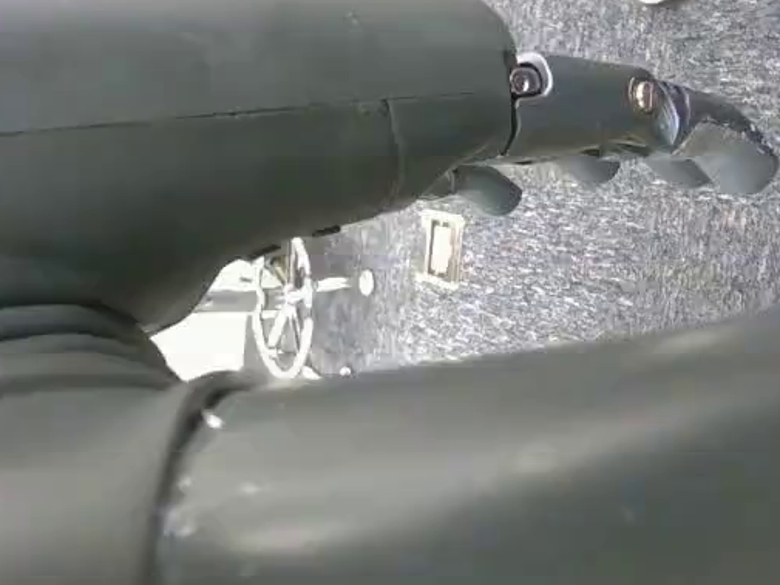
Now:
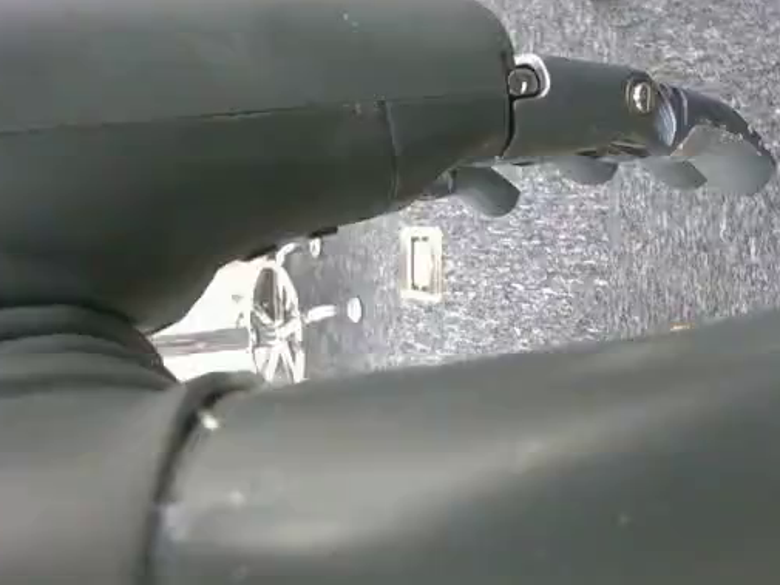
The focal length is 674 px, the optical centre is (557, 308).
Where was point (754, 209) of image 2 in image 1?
out of view
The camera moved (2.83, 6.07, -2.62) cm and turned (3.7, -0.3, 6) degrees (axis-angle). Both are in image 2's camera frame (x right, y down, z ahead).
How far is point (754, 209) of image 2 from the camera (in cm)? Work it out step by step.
Same point in image 1: out of view, so can't triangulate
Depth ~ 59.3 cm
